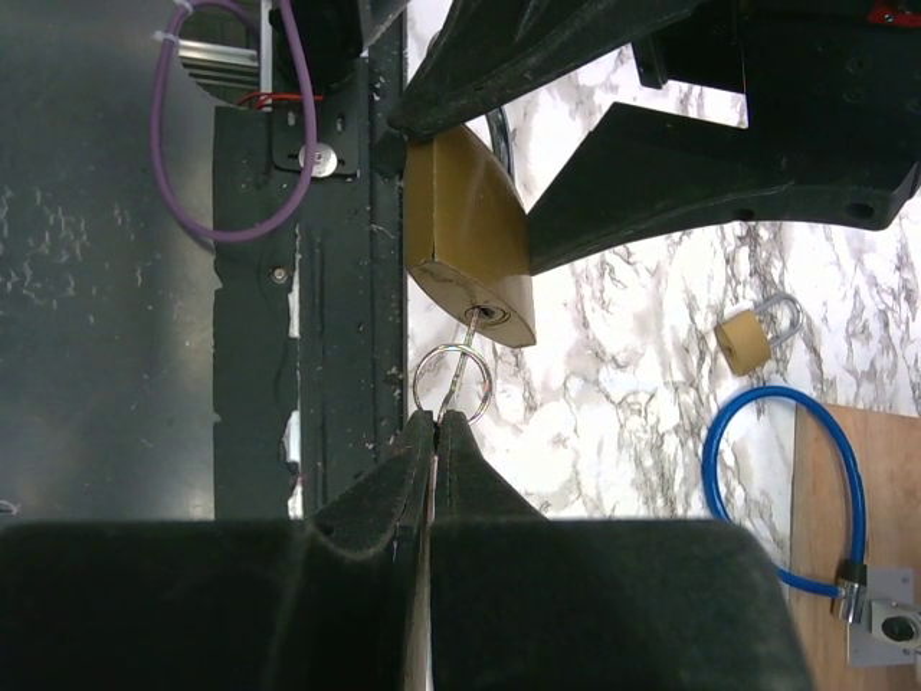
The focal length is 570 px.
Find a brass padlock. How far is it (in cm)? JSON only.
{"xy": [743, 341], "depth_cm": 57.1}
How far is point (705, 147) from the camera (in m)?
0.181
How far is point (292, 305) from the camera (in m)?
0.446
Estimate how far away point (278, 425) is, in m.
0.436
